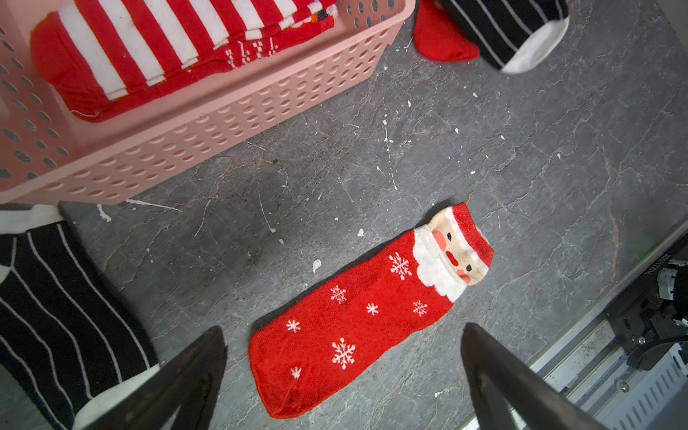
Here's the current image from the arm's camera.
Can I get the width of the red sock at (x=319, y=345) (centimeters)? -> Approximately 7.8 centimetres.
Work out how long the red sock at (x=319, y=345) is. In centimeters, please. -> Approximately 24.5 centimetres.
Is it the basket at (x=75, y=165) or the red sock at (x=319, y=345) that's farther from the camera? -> The red sock.
